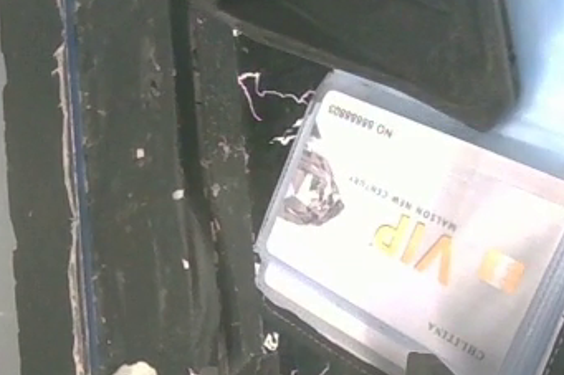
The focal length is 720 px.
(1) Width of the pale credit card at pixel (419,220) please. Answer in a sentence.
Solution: Measured across, the pale credit card at pixel (419,220) comes to 5.5 centimetres.
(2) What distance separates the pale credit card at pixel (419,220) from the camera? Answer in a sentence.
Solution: From the lens, the pale credit card at pixel (419,220) is about 20.1 centimetres away.
